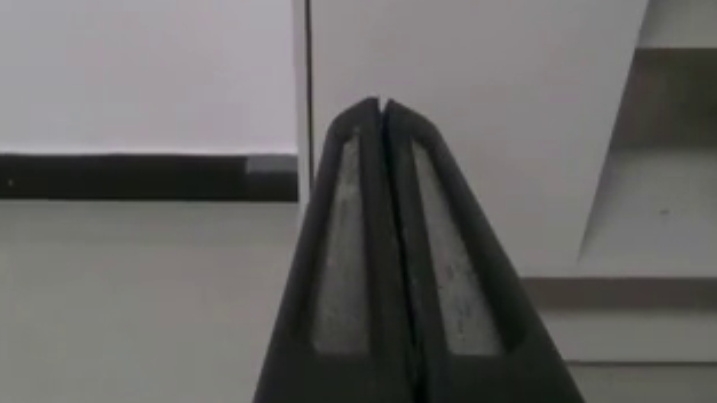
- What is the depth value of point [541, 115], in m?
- 0.531 m.
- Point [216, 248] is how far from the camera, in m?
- 0.794 m.
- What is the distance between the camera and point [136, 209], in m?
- 0.828 m.
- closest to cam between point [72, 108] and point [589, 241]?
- Point [589, 241].
